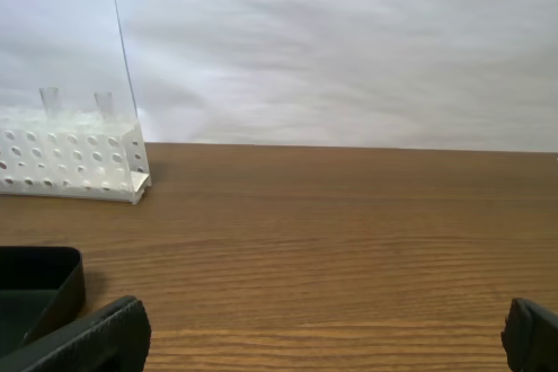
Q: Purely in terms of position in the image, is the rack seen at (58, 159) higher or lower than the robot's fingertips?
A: In the image, the rack seen at (58, 159) appears higher than the robot's fingertips.
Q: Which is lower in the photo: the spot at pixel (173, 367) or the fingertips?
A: In the photo, the spot at pixel (173, 367) appears lower than the fingertips.
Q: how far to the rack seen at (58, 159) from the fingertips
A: From the end effector fingertips to the rack seen at (58, 159) it is 447 mm.
